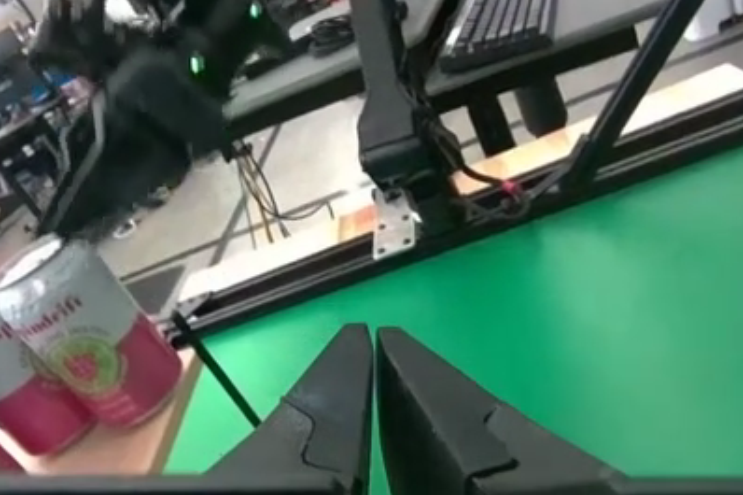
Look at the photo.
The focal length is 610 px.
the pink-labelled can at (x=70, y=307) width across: 6 centimetres
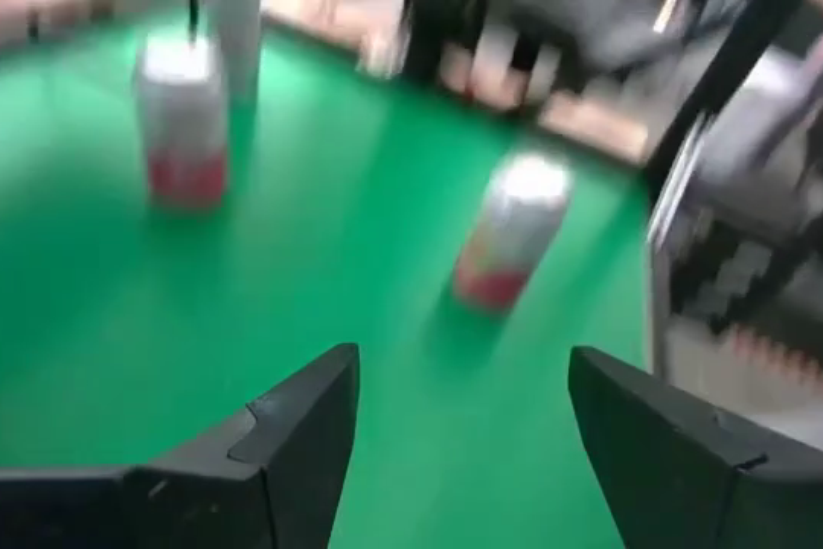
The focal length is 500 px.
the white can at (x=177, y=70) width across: 6 centimetres
